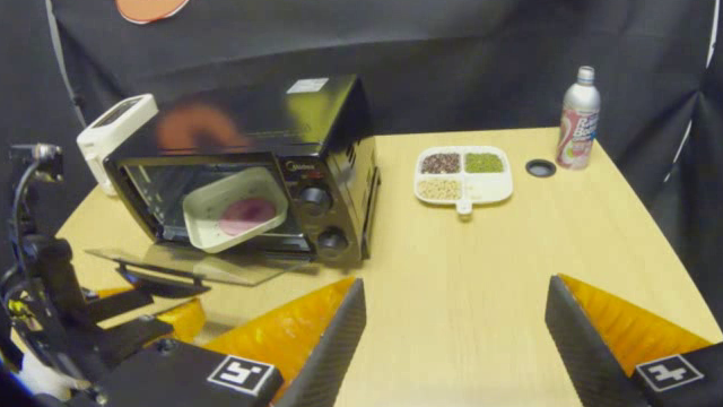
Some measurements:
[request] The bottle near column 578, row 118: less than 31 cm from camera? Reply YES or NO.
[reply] NO
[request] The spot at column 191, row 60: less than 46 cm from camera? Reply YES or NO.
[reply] NO
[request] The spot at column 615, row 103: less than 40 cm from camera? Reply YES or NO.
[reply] NO
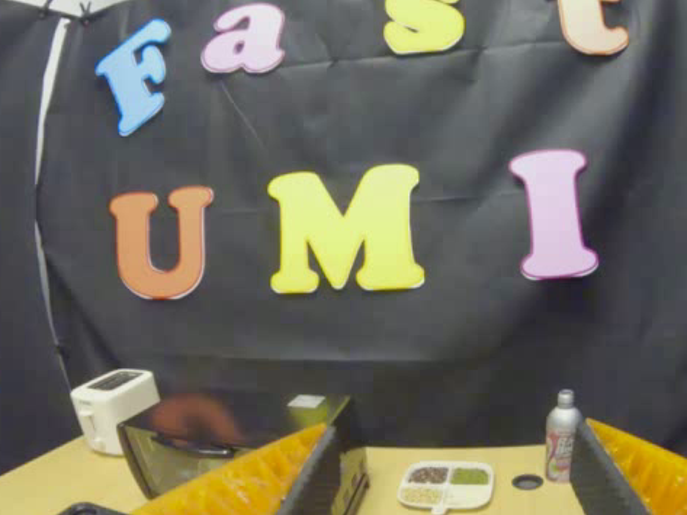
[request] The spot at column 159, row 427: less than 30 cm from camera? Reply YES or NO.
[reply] NO
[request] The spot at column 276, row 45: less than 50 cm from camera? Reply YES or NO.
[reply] NO
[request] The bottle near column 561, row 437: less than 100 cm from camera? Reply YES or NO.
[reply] YES
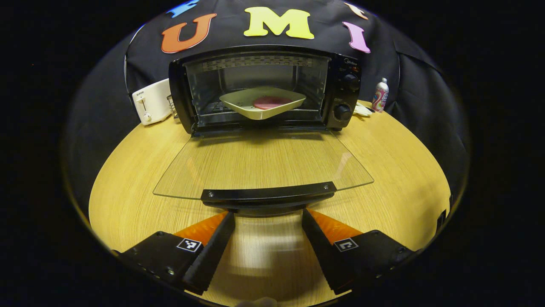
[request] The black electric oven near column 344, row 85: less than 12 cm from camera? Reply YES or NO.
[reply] NO
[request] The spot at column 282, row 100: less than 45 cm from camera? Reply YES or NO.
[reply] YES
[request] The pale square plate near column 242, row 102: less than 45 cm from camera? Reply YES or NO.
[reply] YES
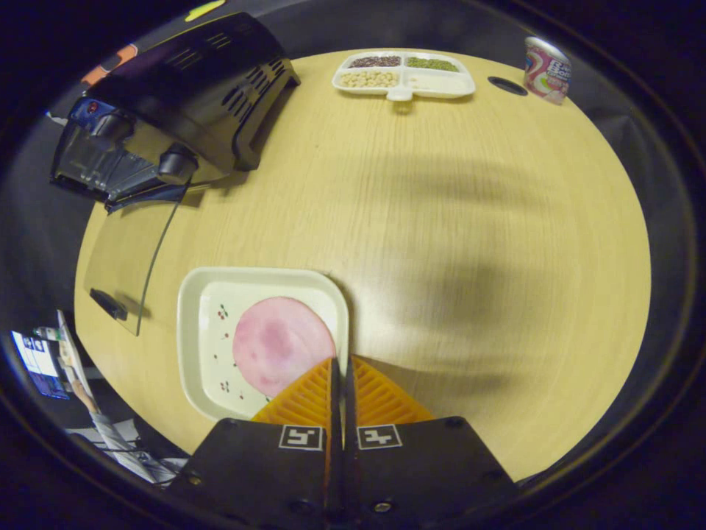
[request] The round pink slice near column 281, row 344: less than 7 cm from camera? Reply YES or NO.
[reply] NO
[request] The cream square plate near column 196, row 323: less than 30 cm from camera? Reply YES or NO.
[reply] YES
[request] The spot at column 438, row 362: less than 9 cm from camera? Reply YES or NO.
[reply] NO
